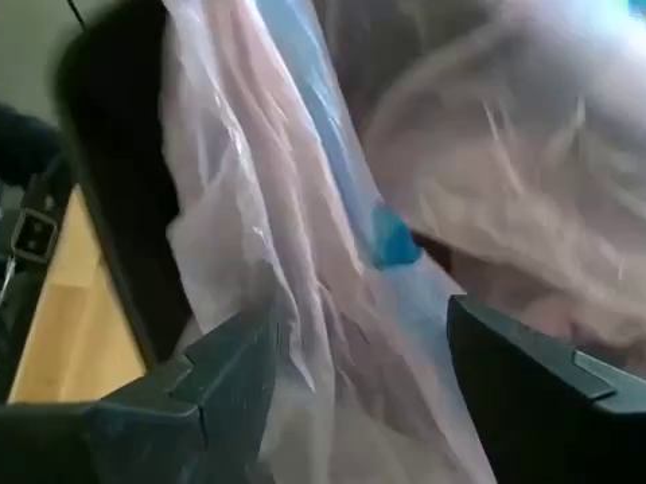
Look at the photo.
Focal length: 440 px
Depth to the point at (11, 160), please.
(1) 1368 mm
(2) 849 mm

2

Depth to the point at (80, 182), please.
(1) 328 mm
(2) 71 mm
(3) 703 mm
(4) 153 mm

4

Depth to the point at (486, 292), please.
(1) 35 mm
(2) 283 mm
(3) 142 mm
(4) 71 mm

3

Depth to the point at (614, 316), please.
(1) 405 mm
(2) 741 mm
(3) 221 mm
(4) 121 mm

4

